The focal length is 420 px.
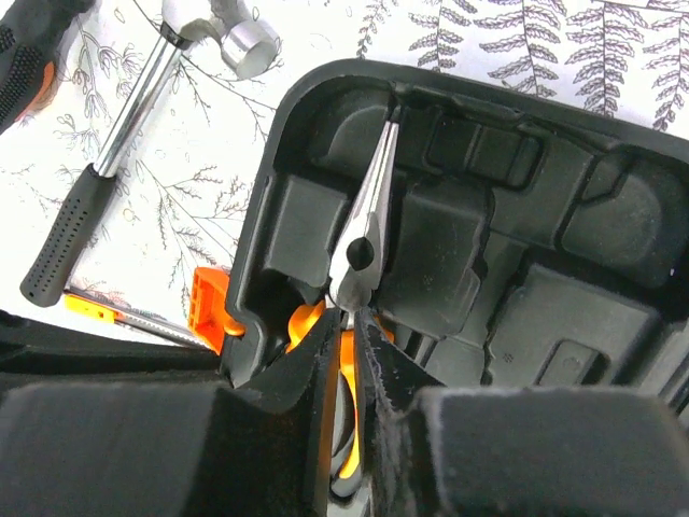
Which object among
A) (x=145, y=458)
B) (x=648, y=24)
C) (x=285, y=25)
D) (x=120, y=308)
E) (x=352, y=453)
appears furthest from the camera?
(x=120, y=308)

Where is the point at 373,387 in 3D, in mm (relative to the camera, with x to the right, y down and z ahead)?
(5, 23, 79)

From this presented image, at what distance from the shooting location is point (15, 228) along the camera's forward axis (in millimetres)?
256

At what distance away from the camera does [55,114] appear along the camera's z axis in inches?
8.58

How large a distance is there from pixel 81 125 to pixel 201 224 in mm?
84

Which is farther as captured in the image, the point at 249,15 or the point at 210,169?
the point at 210,169

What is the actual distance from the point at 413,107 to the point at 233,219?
99mm

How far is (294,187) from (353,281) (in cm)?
4.0

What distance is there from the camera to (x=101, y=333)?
0.255 meters

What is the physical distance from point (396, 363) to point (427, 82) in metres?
0.080

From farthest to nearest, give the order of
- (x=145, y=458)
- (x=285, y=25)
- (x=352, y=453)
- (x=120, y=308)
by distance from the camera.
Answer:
(x=120, y=308)
(x=352, y=453)
(x=285, y=25)
(x=145, y=458)

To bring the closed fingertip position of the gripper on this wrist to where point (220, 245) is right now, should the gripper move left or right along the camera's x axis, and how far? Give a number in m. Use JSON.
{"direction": "left", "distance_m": 0.062}

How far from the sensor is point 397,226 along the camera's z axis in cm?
14.3

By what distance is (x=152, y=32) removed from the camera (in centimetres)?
18.4

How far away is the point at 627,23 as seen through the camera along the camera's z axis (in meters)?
0.128

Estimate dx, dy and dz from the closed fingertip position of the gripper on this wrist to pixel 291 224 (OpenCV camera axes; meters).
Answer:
(-0.020, -0.033, 0.007)

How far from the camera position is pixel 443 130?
14.7cm

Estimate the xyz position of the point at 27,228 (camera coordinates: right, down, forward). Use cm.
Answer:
(-19.5, -2.1, 25.3)

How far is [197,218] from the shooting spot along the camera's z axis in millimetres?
205

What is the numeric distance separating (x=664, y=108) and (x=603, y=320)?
0.227ft

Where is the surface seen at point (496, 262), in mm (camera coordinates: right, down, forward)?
(52, 0, 149)

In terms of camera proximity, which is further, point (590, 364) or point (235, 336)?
point (235, 336)

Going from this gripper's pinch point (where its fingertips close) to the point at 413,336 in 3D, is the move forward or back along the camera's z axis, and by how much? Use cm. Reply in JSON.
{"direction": "forward", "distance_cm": 2.4}

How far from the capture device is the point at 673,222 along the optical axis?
0.129 m

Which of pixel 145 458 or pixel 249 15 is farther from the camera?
pixel 249 15

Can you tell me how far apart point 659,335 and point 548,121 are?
70 mm

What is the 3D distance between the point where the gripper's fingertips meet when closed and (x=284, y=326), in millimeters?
37
